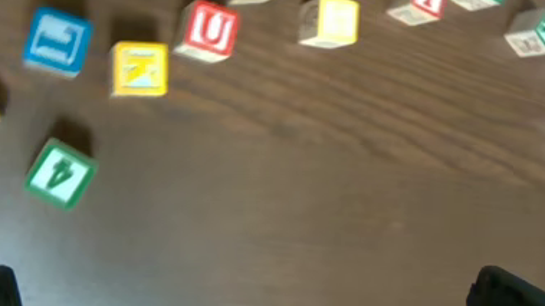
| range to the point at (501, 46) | 438 mm |
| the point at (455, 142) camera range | 421 mm |
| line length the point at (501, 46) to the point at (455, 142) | 104 mm |
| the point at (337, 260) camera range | 376 mm |
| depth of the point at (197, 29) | 282 mm |
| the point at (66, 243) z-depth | 286 mm |
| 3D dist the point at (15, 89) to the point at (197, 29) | 115 mm |
